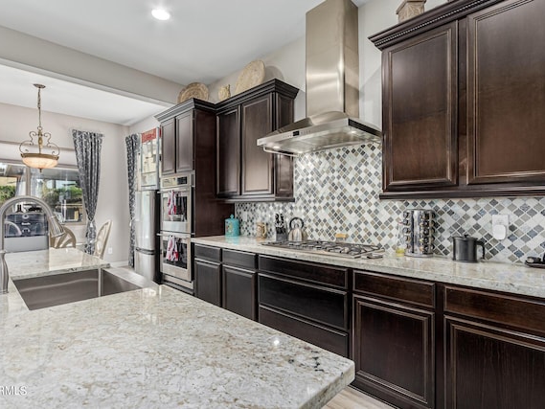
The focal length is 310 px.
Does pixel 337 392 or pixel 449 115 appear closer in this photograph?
pixel 337 392

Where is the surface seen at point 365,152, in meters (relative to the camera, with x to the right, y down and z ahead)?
(0.80, -0.45, 2.68)

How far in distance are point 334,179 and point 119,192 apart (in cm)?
511

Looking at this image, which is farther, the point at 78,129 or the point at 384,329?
the point at 78,129

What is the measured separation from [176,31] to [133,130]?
3.83m

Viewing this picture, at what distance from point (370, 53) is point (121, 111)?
4591 millimetres

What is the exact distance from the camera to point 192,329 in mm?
865

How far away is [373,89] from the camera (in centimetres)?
264

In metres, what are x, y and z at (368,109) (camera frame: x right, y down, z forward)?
(0.83, -0.82, 2.67)

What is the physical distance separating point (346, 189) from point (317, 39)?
1.36 meters

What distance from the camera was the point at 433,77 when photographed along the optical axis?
6.53 feet

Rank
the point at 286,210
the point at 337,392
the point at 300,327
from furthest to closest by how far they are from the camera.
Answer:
the point at 286,210 > the point at 300,327 > the point at 337,392

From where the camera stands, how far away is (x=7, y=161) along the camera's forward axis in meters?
5.03

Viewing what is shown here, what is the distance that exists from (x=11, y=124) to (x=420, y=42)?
608 centimetres

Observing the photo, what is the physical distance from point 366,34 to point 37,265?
9.85 ft

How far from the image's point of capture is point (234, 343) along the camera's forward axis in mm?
784

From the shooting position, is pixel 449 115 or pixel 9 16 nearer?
pixel 449 115

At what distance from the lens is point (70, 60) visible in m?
3.34

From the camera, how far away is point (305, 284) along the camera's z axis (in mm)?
2351

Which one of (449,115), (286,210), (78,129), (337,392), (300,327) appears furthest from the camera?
(78,129)

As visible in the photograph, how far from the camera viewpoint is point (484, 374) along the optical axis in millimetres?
1569

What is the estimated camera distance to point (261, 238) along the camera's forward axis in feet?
11.1

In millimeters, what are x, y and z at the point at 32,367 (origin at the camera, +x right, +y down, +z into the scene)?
(-522, 353, 655)
